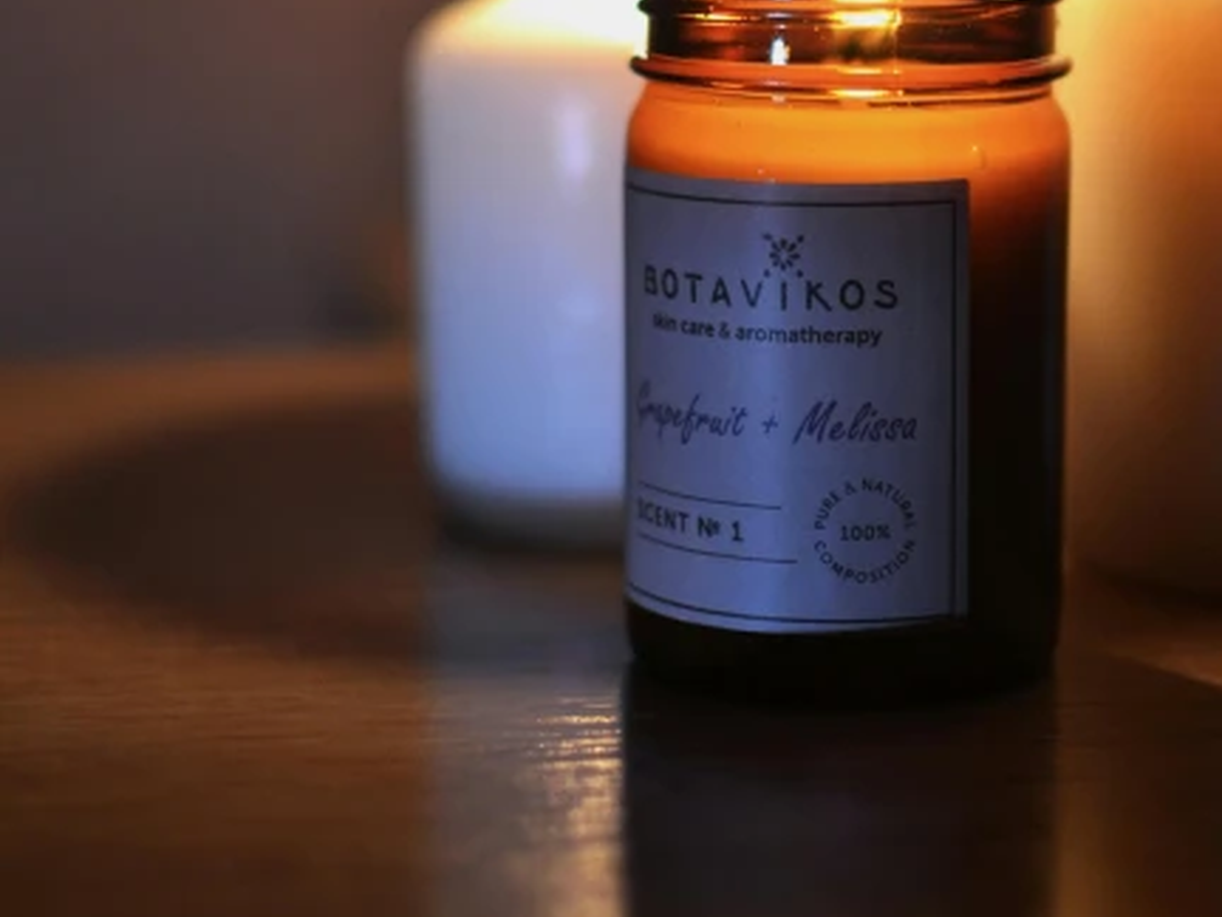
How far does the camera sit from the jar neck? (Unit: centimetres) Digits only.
61.1
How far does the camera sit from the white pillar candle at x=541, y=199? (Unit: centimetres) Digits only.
70.5
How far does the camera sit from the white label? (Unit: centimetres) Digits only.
60.5
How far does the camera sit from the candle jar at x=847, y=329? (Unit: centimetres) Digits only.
60.4
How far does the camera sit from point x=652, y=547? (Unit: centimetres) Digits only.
62.3
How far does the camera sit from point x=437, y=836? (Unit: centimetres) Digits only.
56.3
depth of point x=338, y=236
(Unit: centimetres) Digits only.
91.6
